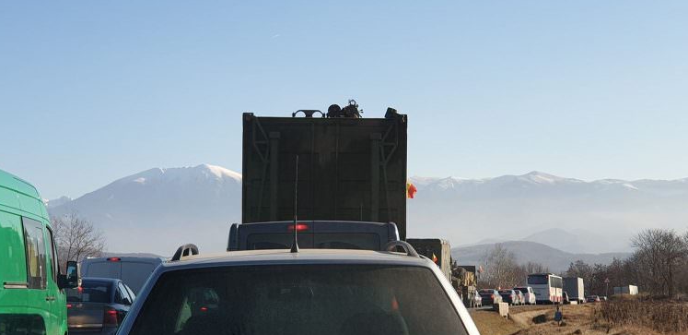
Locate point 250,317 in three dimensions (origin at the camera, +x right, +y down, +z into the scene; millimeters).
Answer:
(-398, 636, 4659)

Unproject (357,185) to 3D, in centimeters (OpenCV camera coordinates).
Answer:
(21, 28, 1665)

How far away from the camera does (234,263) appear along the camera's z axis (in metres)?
4.68

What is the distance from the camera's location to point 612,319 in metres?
30.8

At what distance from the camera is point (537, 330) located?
3222 cm

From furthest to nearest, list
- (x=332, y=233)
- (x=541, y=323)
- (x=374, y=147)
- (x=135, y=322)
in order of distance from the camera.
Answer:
(x=541, y=323)
(x=374, y=147)
(x=332, y=233)
(x=135, y=322)

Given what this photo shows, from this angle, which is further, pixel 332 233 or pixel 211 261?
pixel 332 233

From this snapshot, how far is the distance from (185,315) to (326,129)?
1105cm

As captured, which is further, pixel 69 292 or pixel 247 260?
pixel 69 292

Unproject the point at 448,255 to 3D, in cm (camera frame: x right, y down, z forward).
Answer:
(258, 215, 2707)

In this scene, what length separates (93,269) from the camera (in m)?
24.5

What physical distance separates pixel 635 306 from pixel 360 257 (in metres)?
27.3

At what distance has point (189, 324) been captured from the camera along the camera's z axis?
462cm

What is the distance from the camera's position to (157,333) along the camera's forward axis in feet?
14.6

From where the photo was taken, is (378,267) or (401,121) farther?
(401,121)

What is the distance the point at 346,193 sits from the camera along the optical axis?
1670cm

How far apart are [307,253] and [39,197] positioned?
31.0ft

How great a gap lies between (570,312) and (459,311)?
63.0 m

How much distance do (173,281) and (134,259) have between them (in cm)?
2062

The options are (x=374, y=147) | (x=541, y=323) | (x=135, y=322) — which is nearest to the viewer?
(x=135, y=322)

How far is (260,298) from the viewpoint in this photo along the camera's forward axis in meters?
4.79

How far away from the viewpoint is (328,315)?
5.01m

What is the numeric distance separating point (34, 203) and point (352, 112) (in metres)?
6.63
